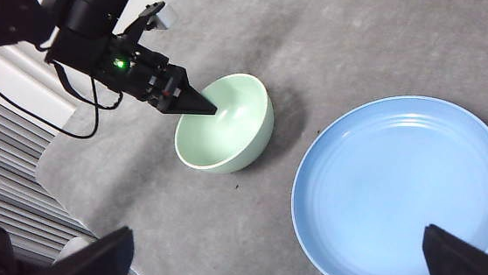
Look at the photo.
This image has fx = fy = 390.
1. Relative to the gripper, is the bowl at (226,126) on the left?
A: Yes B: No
A
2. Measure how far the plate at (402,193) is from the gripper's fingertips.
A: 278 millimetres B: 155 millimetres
A
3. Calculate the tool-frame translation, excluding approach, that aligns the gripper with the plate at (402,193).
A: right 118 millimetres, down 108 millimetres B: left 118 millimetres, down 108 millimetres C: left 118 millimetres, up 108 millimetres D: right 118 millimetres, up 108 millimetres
A
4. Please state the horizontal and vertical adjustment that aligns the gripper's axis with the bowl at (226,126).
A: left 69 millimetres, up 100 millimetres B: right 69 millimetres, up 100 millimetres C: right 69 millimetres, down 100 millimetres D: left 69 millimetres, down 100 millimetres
D
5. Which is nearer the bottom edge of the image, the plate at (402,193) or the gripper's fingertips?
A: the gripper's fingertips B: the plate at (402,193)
A
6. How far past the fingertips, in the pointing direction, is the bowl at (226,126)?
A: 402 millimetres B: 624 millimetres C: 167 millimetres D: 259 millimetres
A
